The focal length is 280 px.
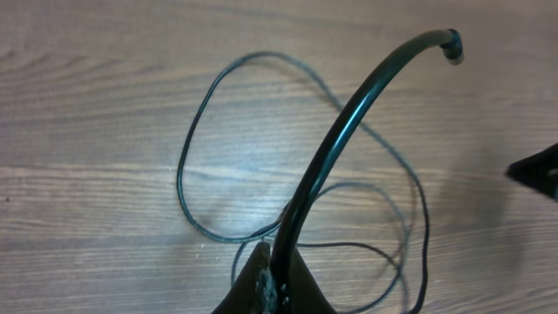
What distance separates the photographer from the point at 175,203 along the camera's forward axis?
0.296m

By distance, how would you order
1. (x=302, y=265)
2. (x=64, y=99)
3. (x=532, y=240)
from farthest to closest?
(x=532, y=240), (x=64, y=99), (x=302, y=265)

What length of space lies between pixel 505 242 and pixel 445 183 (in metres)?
0.121

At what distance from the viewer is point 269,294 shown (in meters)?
0.072

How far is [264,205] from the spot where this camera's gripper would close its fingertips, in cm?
22.6

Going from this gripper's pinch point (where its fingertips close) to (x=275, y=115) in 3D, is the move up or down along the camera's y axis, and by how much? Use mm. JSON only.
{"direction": "up", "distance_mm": 85}

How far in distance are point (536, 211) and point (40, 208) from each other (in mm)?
632

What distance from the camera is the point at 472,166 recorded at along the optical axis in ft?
1.347

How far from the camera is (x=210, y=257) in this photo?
11.51 inches

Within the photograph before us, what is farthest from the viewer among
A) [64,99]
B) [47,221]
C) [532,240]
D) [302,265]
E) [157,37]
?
[532,240]

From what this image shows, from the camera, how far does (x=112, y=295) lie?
0.863ft

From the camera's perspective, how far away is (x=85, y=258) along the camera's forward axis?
264 mm

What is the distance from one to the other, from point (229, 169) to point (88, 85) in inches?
6.93

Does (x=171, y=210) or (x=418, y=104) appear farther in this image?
(x=418, y=104)

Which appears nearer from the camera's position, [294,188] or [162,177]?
[162,177]

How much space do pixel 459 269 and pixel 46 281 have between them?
458 mm

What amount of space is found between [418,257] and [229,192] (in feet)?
0.814

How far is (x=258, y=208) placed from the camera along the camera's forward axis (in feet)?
1.040

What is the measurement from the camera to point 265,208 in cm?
31.9

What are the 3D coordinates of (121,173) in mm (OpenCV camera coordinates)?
(-163, 16, 290)

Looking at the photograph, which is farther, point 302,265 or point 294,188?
point 294,188

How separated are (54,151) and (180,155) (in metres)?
0.119

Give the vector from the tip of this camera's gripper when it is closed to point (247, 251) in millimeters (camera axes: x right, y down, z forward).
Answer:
(-35, 67, 208)

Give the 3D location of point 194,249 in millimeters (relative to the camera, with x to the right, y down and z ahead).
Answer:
(-88, 95, 291)

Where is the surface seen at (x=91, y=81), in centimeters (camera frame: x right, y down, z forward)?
(-20.3, -8.2, 30.3)

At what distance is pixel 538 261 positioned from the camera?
0.400 m

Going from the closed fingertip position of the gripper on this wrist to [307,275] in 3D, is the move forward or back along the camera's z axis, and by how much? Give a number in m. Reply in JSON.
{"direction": "back", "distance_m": 0.024}
